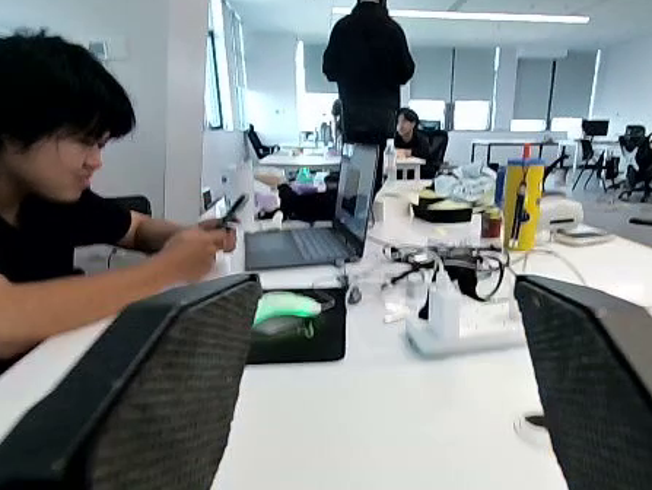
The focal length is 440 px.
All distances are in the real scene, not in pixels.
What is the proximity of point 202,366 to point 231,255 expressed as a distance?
939mm

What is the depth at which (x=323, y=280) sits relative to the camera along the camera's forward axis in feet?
2.741

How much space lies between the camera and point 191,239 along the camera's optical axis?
84.3 cm

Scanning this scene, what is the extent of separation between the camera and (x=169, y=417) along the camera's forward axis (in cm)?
6.9

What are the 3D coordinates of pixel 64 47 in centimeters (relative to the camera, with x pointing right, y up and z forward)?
(-43.5, 33.2, 81.9)

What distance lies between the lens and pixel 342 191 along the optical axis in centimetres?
114.9

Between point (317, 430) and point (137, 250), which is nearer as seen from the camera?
point (317, 430)

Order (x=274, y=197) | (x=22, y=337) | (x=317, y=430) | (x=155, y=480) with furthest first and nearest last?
(x=274, y=197) > (x=22, y=337) > (x=317, y=430) > (x=155, y=480)

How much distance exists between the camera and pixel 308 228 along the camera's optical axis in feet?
4.018

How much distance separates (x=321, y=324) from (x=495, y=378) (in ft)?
0.868

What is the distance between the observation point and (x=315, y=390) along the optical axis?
48.1cm

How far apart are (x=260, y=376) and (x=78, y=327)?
32.6 cm

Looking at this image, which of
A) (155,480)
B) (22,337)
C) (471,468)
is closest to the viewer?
(155,480)

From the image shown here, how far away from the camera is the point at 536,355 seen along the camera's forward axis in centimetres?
8.3

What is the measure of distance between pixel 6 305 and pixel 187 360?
0.691 metres

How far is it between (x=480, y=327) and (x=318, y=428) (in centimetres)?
25.6

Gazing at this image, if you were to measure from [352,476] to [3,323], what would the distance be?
520 millimetres

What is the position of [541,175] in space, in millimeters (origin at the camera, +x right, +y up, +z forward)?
(479, 154, 932)

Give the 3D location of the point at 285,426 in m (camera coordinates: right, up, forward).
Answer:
(-0.038, -0.173, 0.423)

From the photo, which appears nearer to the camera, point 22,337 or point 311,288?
point 22,337

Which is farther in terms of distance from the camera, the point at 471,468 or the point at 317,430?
the point at 317,430

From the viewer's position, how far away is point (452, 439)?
1.257ft

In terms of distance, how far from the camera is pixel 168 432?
0.068 metres
